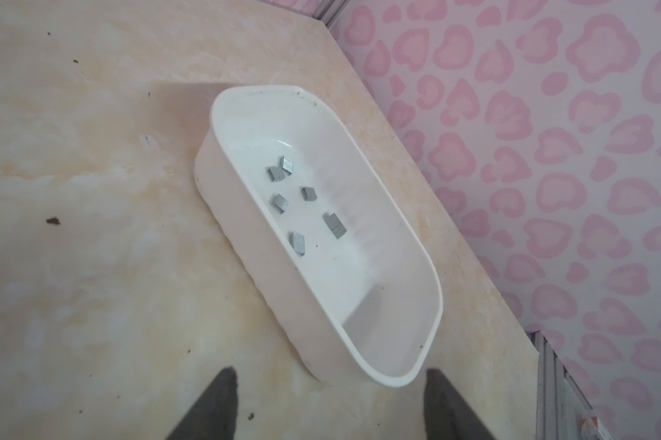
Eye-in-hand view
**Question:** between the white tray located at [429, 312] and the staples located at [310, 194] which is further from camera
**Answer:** the staples

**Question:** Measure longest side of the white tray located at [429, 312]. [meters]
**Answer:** 0.242 meters

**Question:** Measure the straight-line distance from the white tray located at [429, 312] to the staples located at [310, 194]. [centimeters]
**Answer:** 16.1 centimeters

